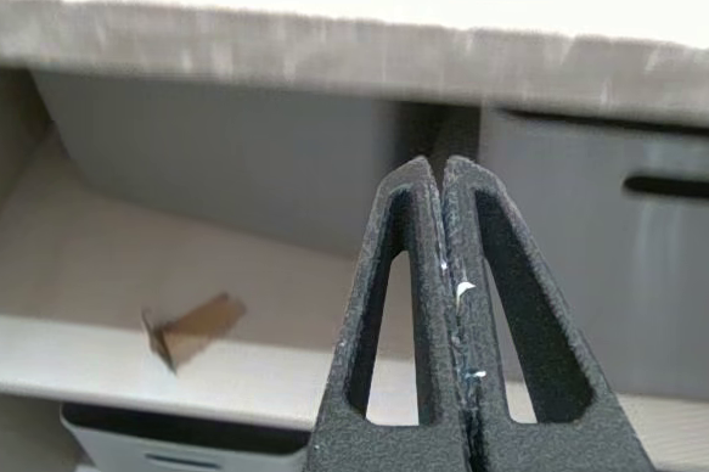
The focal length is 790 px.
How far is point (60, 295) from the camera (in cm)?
71.9
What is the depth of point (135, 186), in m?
0.76
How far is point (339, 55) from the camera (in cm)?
30.6
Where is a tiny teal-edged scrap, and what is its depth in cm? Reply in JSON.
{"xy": [190, 330], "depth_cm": 69.3}
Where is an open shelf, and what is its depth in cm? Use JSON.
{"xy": [105, 367], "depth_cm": 66.9}
